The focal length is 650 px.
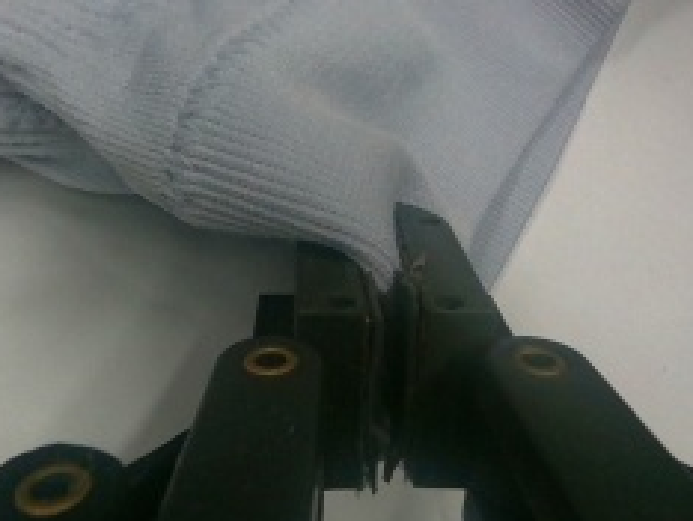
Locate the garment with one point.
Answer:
[197,28]

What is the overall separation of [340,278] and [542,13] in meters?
0.11

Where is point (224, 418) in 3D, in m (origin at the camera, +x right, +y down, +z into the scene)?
(-0.012, 0.016, 0.064)

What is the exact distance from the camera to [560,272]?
0.14 metres

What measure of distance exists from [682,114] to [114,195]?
0.14 m

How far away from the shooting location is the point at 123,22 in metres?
0.11

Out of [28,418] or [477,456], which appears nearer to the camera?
[477,456]

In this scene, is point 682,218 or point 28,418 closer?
point 28,418

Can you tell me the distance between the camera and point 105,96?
0.10m

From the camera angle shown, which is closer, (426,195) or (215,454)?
(215,454)

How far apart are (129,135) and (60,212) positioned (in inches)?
1.90

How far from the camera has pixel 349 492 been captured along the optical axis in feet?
0.39

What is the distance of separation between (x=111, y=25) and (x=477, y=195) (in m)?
0.08

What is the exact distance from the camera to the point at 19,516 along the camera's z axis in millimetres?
55

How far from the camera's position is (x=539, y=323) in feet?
0.44

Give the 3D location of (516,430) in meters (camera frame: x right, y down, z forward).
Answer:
(0.017, 0.017, 0.067)

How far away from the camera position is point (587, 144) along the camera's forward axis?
15.3 cm

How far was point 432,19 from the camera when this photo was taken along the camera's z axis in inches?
5.94
